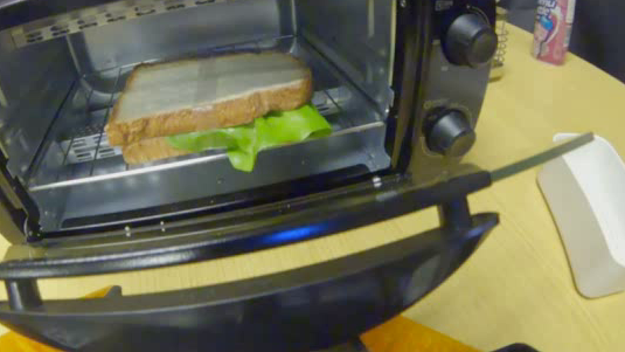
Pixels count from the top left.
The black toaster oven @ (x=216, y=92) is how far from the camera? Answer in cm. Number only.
20.2
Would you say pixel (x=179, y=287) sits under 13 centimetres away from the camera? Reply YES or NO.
NO
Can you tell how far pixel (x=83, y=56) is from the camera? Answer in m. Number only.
0.317
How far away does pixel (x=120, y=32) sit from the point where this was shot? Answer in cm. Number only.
31.6
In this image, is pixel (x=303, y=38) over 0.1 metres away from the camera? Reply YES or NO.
YES
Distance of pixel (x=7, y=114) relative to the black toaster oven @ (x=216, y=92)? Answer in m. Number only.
0.131
